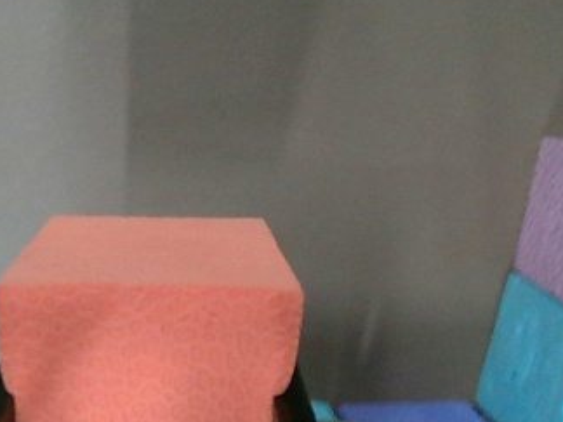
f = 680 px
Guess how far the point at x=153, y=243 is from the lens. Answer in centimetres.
15.4 centimetres
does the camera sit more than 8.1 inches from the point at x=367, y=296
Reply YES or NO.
YES
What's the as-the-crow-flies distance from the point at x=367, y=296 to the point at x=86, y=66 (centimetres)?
15.1 centimetres
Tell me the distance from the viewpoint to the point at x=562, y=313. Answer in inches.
10.6 inches
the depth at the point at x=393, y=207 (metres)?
0.290 metres
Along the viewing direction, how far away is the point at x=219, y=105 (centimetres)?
26.4 centimetres
